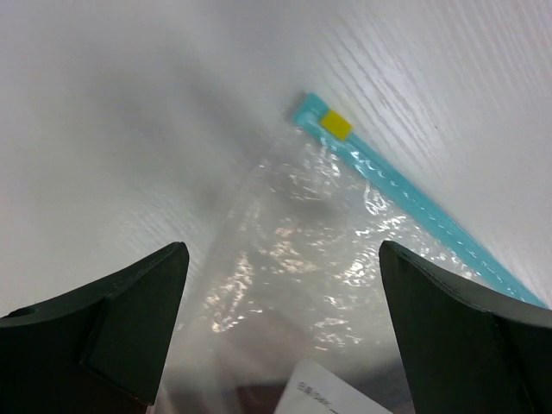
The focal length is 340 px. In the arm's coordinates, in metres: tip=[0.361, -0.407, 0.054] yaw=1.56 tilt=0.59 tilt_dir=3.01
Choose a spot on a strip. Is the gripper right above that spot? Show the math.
Strip: at (405, 191)
Going straight down, the gripper lands at: (278, 227)
Error right in the picture ≈ 0.067 m
Error up in the picture ≈ 0.019 m
Picture right, in the arm's axes = (cos(yaw), sin(yaw)) = (cos(1.56), sin(1.56)) = (0.011, 1.000)
Picture up, in the arm's axes = (-sin(yaw), cos(yaw)) = (-1.000, 0.011)
Move = error right · picture right + error up · picture up = 0.067 · (0.011, 1.000) + 0.019 · (-1.000, 0.011) = (-0.018, 0.067) m
Goal = tip + move = (0.361, -0.407) + (-0.018, 0.067) = (0.343, -0.340) m
Length of the move = √((-0.018)² + 0.067²) = 0.069 m
Lined up (within 0.02 m)? 0.069 ≥ 0.02, so no
